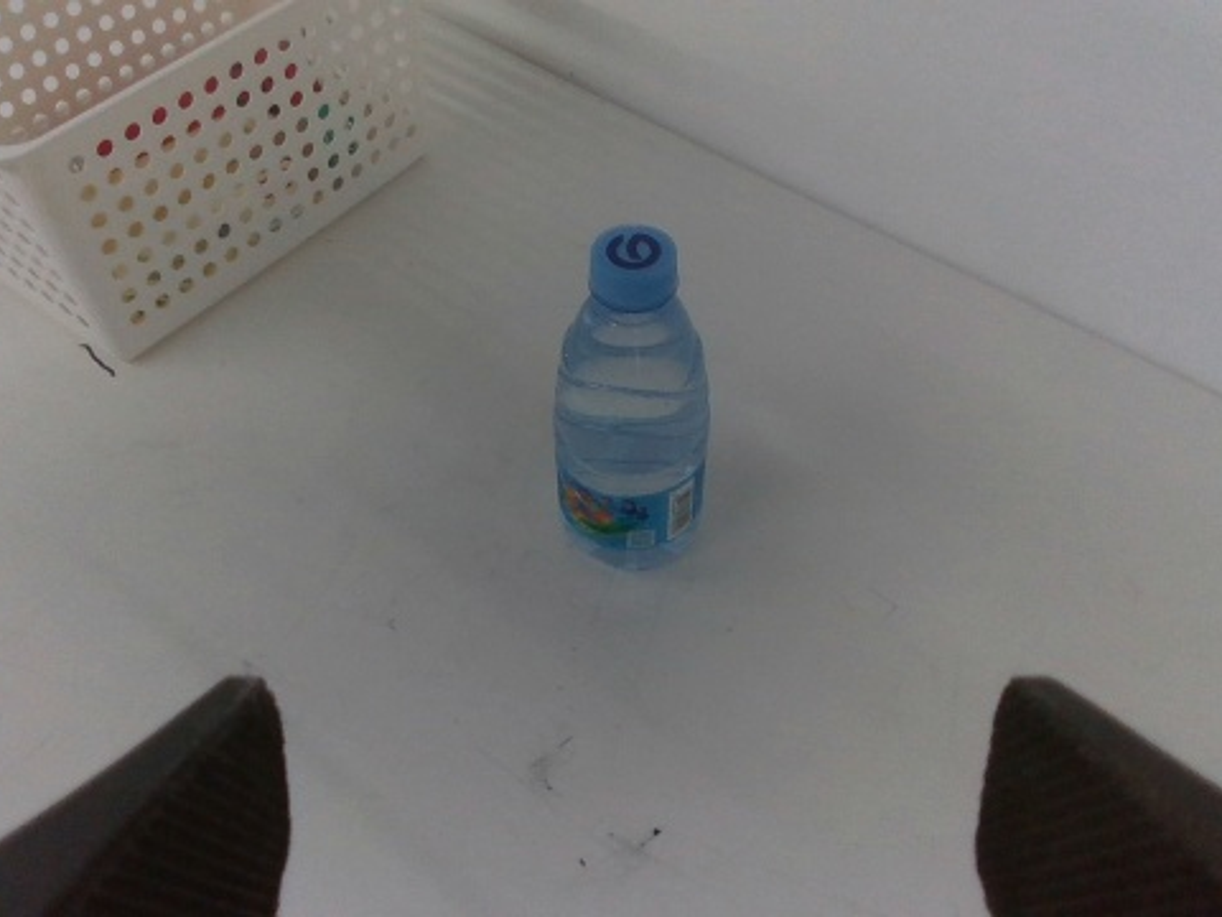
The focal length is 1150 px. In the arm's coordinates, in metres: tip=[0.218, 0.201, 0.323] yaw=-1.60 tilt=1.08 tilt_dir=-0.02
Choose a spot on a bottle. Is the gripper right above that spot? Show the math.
Bottle: at (632, 406)
Where the gripper would land: below the image
Offset right in the image ≈ 0.011 m
Offset up in the image ≈ 0.251 m
Image right, in the arm's axes = (cos(yaw), sin(yaw)) = (cos(-1.60), sin(-1.60)) = (-0.029, -1.000)
Image up, in the arm's axes = (-sin(yaw), cos(yaw)) = (1.000, -0.029)
Move = offset right * image right + offset up * image up = 0.011 * (-0.029, -1.000) + 0.251 * (1.000, -0.029) = (0.251, -0.018) m
Target = tip + move = (0.218, 0.201) + (0.251, -0.018) = (0.469, 0.183) m
Distance to move = sqrt(0.251^2 + (-0.018)^2) = 0.252 m
Lined up (within 0.02 m)? 0.252 >= 0.02, so no
